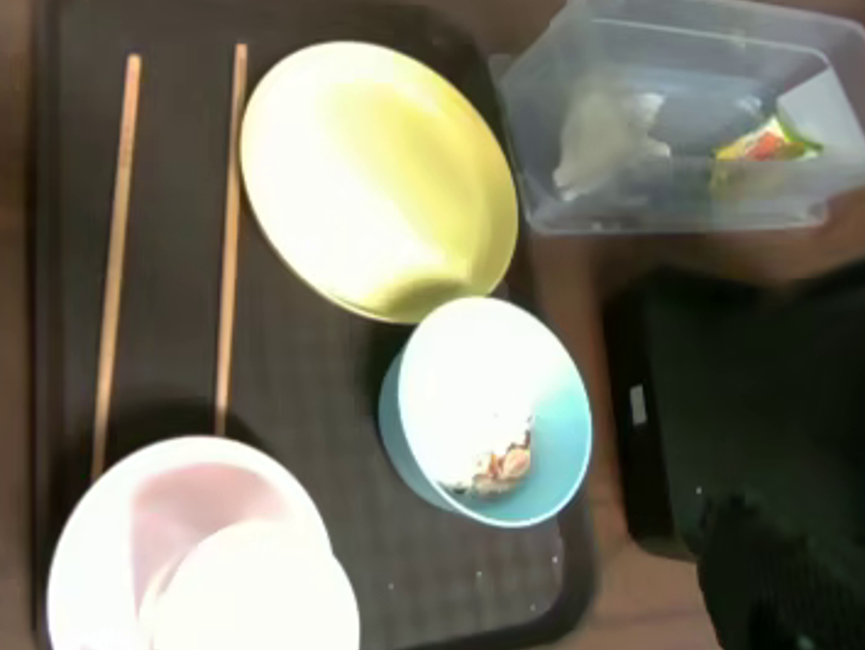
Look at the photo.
[request] Tell me if the gripper is on the right or left side of the yellow plate at (372, 160) as shown in the photo.
[reply] left
[request] Relative to where the small bowl at (480, 355) is in the frame, is the dark brown tray at (475, 590) up or down?
[reply] down
[request] In this frame, does nudging the small bowl at (480, 355) right put more distance between it and the gripper?
[reply] yes
[request] To get the dark brown tray at (475, 590) onto the yellow plate at (372, 160), is the required image direction down or up?
[reply] up
[request] In the frame, are the gripper jaws left or right of the dark brown tray at (475, 590)?
[reply] left
